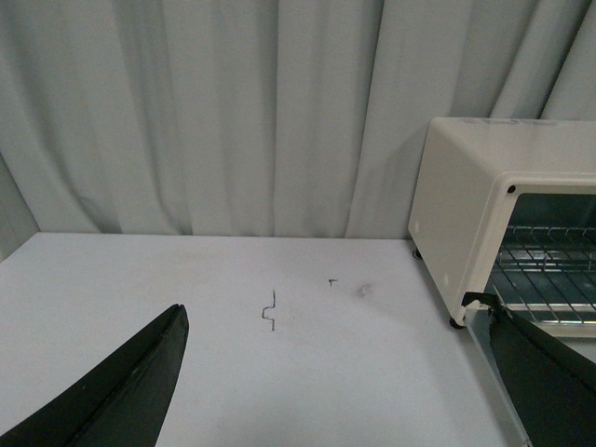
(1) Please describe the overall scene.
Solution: A plain white table stands before a pale grey curtain, and its surface is mostly bare apart from a few small dark marks. A cream-coloured appliance with a wire rack inside is on the right. Two dark gripper fingers extend into view from the lower corners.
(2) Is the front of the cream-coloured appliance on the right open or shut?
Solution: The front of the appliance is open.
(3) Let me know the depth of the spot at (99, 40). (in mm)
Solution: 427 mm
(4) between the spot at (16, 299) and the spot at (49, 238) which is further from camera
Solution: The spot at (49, 238)
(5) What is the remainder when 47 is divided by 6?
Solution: The remainder is 5.
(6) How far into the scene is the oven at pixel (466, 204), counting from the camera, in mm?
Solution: 383 mm
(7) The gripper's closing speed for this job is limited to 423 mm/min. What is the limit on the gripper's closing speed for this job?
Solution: 423 mm/min
